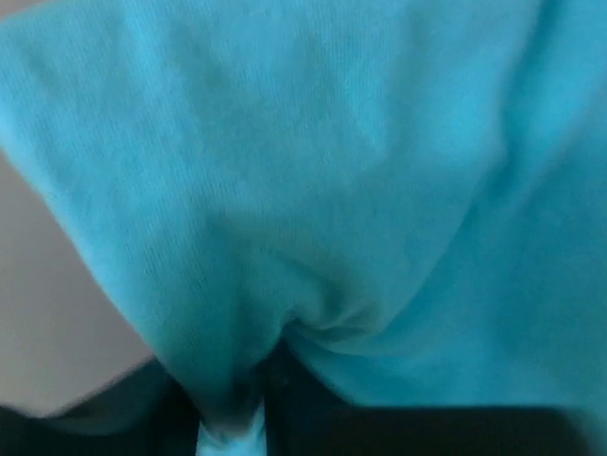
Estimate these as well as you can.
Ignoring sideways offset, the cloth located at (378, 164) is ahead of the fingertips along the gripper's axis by 15 mm.
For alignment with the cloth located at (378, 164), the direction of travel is right.
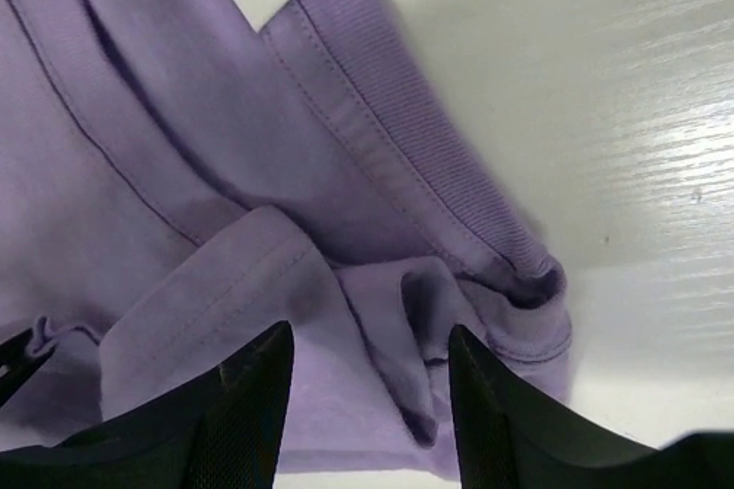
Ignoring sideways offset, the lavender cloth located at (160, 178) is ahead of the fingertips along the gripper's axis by 34 mm.
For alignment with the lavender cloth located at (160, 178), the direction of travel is left.
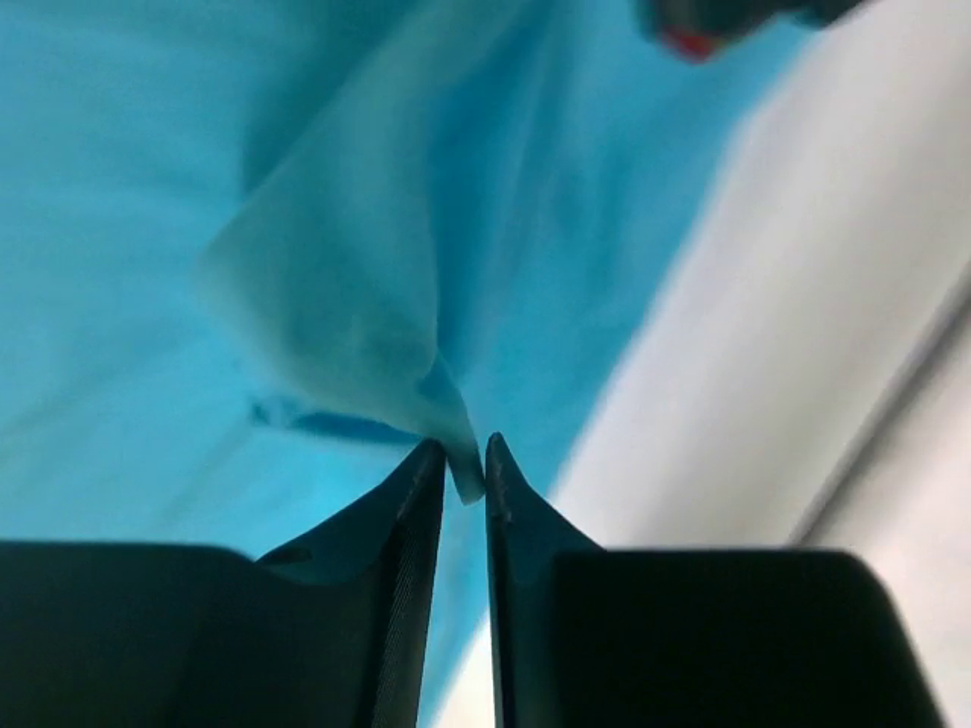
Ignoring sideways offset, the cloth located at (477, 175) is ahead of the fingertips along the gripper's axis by 74 mm.
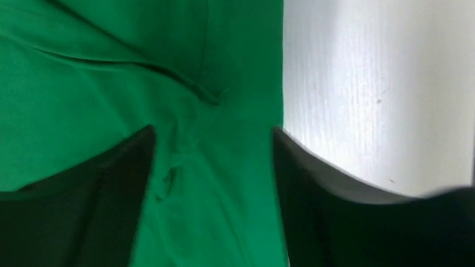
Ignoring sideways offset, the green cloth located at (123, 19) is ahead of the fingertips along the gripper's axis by 74 mm.
